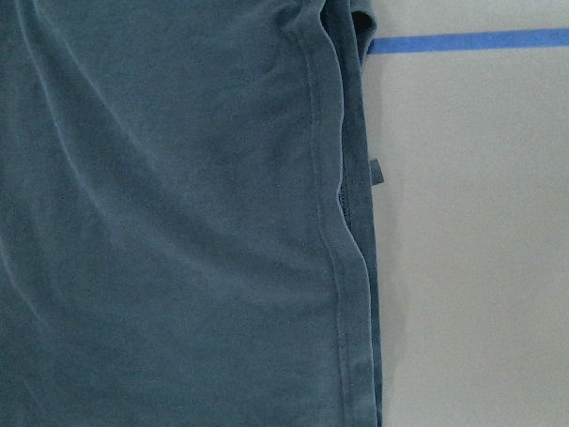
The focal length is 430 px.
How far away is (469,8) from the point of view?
0.257 meters

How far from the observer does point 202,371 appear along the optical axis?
1.064ft

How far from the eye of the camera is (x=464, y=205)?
0.265 meters

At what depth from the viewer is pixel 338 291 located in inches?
11.15

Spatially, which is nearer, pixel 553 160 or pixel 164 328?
pixel 553 160

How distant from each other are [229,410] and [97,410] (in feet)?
0.382

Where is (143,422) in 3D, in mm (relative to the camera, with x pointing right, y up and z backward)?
(-111, -165, -340)

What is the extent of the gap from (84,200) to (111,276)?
6.5cm

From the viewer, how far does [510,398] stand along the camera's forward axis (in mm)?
265

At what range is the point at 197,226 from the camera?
0.316 meters

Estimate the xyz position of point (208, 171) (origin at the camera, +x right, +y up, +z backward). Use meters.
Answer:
(-0.054, 0.030, -0.307)

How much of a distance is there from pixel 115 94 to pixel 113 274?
0.459ft

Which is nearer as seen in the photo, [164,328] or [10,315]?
[164,328]

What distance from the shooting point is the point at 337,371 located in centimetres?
29.2

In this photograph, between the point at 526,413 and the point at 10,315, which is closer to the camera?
the point at 526,413

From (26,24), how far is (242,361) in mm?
323

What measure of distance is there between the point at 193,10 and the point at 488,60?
20.0 cm

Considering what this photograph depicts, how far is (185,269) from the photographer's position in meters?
0.321

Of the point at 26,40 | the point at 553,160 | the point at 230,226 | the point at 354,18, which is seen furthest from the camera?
the point at 26,40

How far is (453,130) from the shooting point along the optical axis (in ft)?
0.865

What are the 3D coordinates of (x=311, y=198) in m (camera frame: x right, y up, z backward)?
(0.018, 0.010, -0.290)

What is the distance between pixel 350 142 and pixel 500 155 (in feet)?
0.290

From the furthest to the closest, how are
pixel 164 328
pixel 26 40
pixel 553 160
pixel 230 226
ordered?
pixel 26 40
pixel 164 328
pixel 230 226
pixel 553 160
